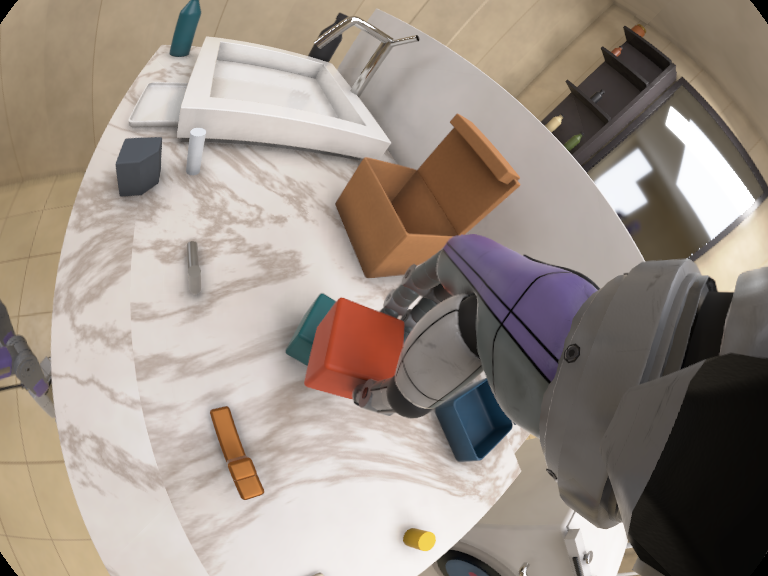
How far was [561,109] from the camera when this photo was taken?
142.1 cm

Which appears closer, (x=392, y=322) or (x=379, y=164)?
(x=392, y=322)

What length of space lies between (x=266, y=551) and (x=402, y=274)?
35.9 centimetres

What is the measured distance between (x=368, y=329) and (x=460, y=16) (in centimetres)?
183.3

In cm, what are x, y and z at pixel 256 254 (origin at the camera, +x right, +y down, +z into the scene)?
(-13.9, -3.6, 28.2)

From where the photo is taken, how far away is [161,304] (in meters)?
0.199

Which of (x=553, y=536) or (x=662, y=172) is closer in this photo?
(x=553, y=536)

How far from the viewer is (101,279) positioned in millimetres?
168

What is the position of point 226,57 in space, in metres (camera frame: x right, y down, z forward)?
(-0.374, -0.547, 0.432)

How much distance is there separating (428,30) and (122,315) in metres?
1.785

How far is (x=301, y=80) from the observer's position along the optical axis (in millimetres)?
554

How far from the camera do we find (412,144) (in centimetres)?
52.9

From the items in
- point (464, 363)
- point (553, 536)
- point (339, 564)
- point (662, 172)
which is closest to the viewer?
point (464, 363)

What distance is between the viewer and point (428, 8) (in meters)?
0.946

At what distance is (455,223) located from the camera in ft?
1.147

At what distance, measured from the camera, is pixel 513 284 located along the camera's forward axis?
0.237 ft

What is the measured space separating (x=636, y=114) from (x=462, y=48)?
1.213 metres

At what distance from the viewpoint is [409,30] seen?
475 mm

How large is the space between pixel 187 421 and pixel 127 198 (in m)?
0.252

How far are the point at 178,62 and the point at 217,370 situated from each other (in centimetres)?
69.5

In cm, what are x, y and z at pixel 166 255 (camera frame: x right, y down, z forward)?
(-21.7, -3.2, 22.1)

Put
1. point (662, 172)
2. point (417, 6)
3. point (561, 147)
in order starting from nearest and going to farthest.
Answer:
point (561, 147) → point (417, 6) → point (662, 172)

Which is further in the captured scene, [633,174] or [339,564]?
[633,174]
